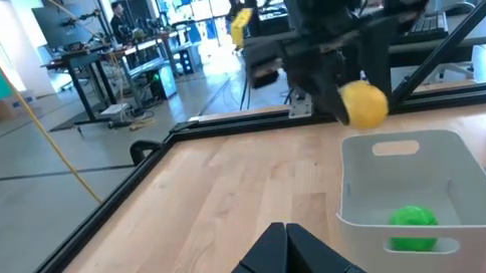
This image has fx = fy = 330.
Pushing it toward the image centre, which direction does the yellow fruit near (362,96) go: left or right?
left
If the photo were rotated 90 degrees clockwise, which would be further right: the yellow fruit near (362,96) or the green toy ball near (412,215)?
the yellow fruit
